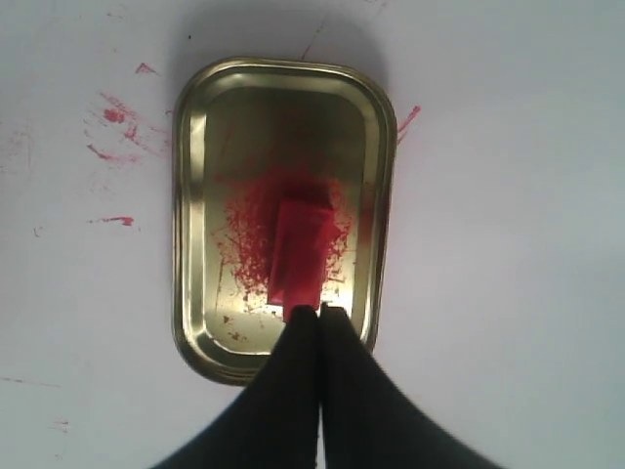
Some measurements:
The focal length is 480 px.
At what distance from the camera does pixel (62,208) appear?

Maybe 19.8 centimetres.

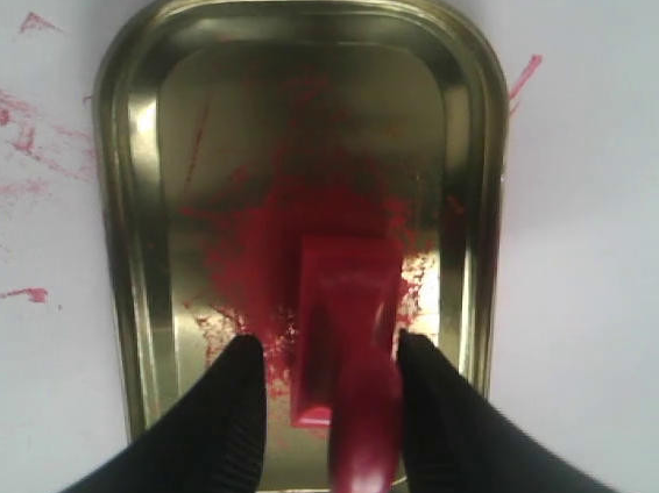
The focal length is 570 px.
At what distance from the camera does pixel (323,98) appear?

Maybe 12.4 centimetres.

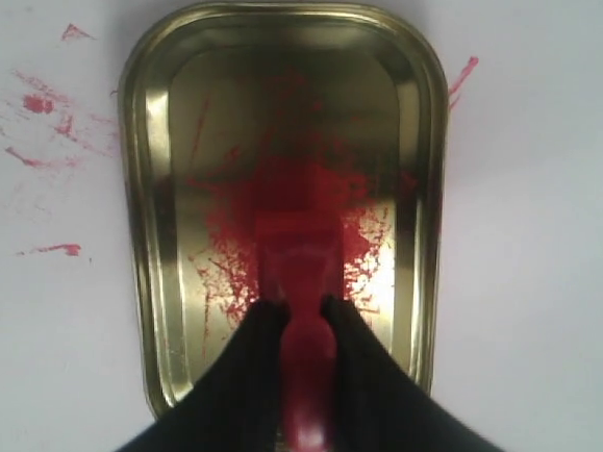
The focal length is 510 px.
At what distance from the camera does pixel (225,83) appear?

Maybe 13.8 centimetres.

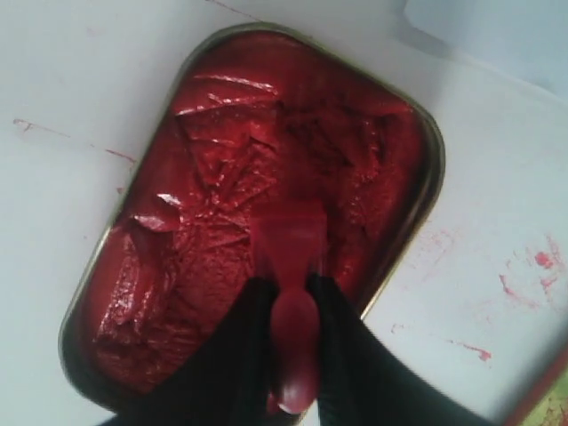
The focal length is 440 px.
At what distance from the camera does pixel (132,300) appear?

Maybe 14.9 centimetres.

